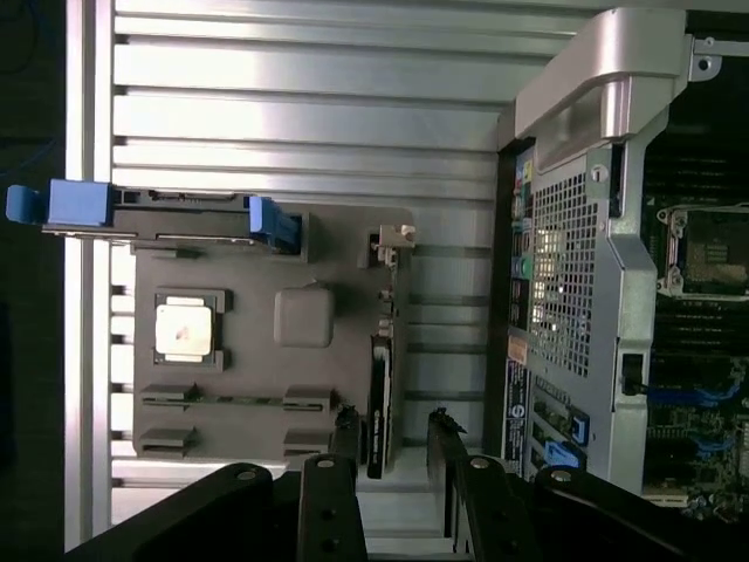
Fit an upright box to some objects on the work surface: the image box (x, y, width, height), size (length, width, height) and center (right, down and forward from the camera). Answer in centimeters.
1. silver computer case: [499, 8, 210, 485]; [22.2, 4.9, 16.7]; [12.3, -1.4, 29.5] cm

